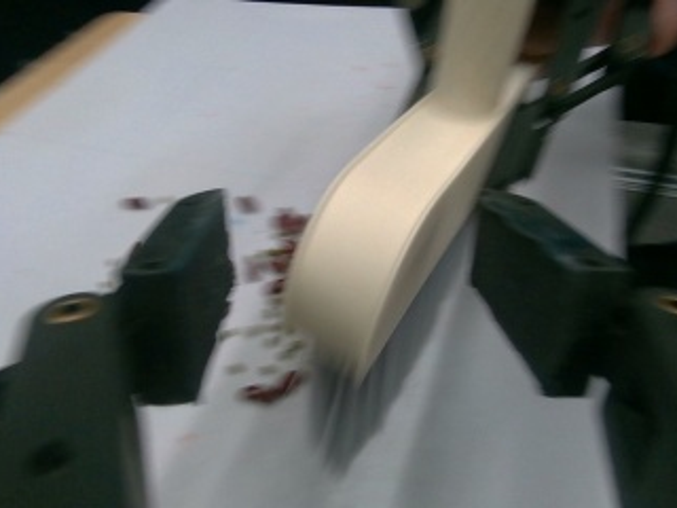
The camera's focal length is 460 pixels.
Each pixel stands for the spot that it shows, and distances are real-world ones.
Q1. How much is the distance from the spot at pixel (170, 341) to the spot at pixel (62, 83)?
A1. About 52.9 centimeters, straight-line.

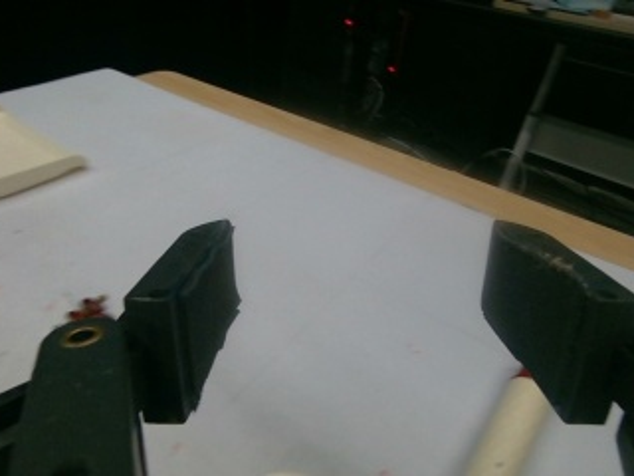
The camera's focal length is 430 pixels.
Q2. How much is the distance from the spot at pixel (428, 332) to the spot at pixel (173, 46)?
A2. About 120.0 centimeters, straight-line.

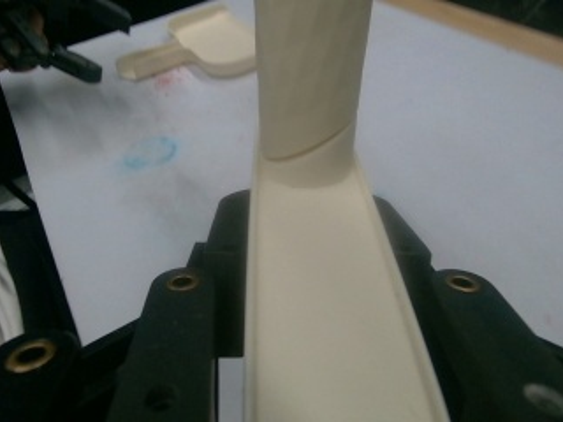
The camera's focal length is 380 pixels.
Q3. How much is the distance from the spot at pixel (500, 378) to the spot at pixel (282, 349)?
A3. About 3.3 centimeters, straight-line.

